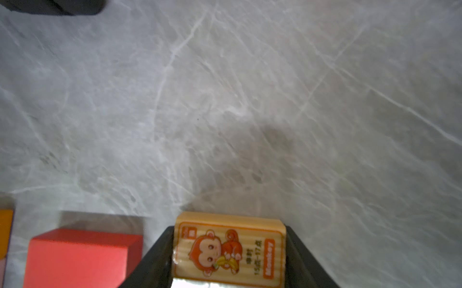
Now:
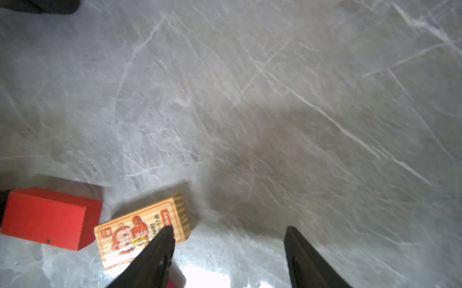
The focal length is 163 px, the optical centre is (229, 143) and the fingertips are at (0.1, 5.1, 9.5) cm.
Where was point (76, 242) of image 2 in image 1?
out of view
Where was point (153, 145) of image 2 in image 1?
[203, 166]
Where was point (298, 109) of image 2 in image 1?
[383, 111]
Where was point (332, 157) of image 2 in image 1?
[434, 169]
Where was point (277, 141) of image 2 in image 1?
[360, 152]
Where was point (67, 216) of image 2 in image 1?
[106, 263]
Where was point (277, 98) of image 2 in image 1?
[355, 99]
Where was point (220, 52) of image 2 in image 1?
[279, 47]
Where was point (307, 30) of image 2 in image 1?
[385, 14]
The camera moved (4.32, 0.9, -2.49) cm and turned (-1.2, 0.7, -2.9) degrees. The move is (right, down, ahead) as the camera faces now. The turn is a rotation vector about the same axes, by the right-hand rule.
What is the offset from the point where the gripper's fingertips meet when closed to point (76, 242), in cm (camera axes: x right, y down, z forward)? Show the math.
Same point in image 1: out of view, so can't triangulate
Depth by eye ≈ 11.3 cm
Right of the camera ≈ -10.7 cm
Down from the camera ≈ 6.4 cm
From the fingertips = (right, down, depth) - fingertips = (-10.7, 6.4, 11.3) - (0.1, 5.1, 9.5) = (-10.8, 1.3, 1.8) cm
Would closing now pinch that exact spot? no
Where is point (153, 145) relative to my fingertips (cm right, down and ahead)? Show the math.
Same point in image 1: (203, 166)
Lens distortion: small
Corrected for the turn = (203, 166) rotated by (1.2, -0.7, 2.9) degrees = (200, 161)
Shift in x = 200 - 153 = 47 px
Pixels from centre = 200 - 229 = -29 px
Depth = (focal length * move right - pixels from centre * move ahead) / shift = (163 * 4.32 - (-29) * (-2.49)) / 47 = (704.16 - 72.21) / 47 = 631.95 / 47 = 13.4 cm
Right of the camera = (x - centre x) * depth / focal length = (153 - 229) * 13.4 / 163 = -6.2 cm
Down from the camera = (y - centre y) * depth / focal length = (145 - 143) * 13.4 / 163 = 0.2 cm
From the fingertips = (right, down, depth) - fingertips = (-6.2, 0.2, 13.4) - (0.1, 5.1, 9.5) = (-6.3, -4.9, 3.9) cm
Would closing now pinch that exact spot? no
